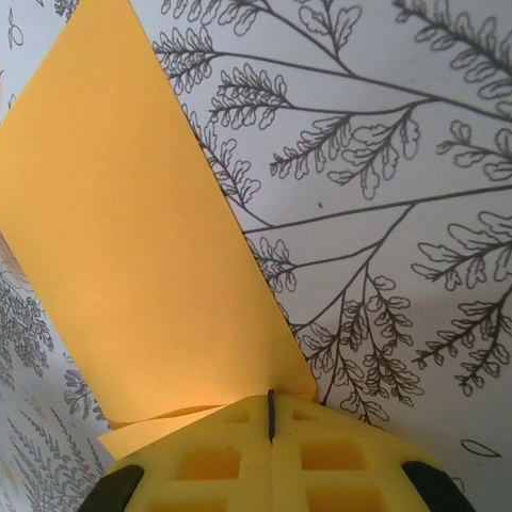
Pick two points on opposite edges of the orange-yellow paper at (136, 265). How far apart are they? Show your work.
Actual size ≈ 9.7 cm
Opposite edges: (40, 68), (206, 406)
Size in the image = √((206 - 40)² + (406 - 68)²) = 377 px
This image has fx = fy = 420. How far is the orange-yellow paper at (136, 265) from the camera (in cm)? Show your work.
Distance = focal length · actual size / size in the image = 420 · 9.7 / 377 = 10.8 cm
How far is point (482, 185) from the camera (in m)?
0.06
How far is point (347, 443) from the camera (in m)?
0.07
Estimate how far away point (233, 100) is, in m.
0.07
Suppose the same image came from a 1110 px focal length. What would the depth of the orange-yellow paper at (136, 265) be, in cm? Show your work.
Distance = focal length · actual size / size in the image = 1110 · 9.7 / 377 = 28.6 cm
